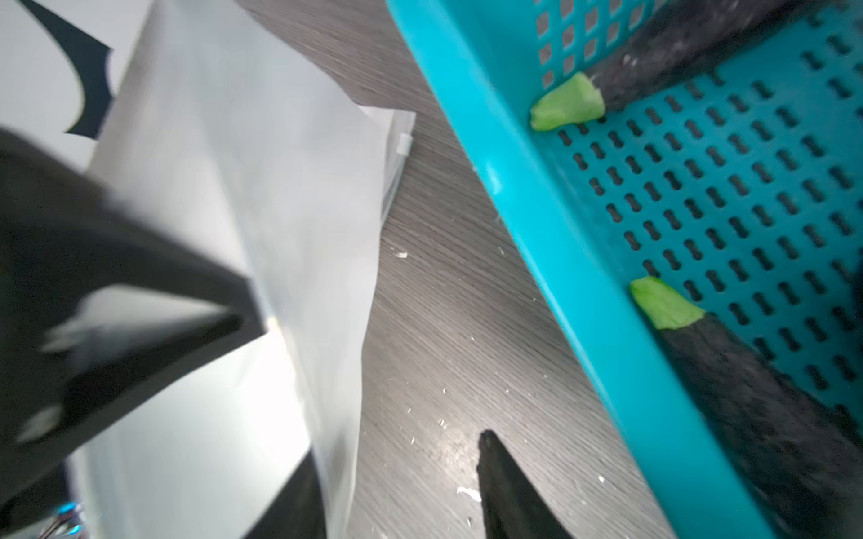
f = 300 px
In your own frame, how far and which ways do you need to move to touch the teal basket located at (702, 189)? 13.1 centimetres right; 5.8 centimetres up; 7.8 centimetres forward
how far is the eggplant located at (693, 32) off the gripper centerline, left or right? 10.8 centimetres right
Moving forward 10 centimetres along where it's aimed, does the hand stay short of the eggplant located at (693, 32)? Answer yes or no. no
In the picture from the camera on the wrist, what's the up/down difference between the eggplant located at (693, 32) and the gripper's direction line? 11.4 centimetres up
